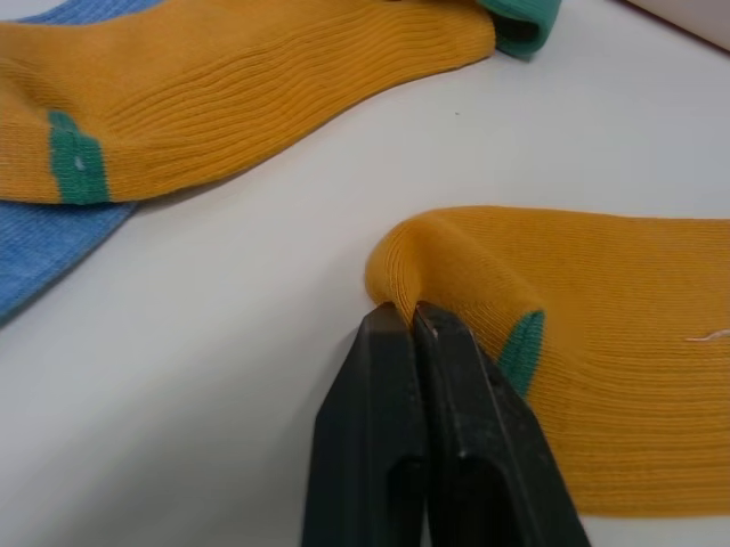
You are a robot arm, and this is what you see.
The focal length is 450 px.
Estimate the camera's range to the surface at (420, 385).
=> About 7.2cm
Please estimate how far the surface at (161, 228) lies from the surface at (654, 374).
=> About 11.8cm
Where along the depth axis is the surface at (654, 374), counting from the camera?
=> About 10.0cm
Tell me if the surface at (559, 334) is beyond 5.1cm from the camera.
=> Yes
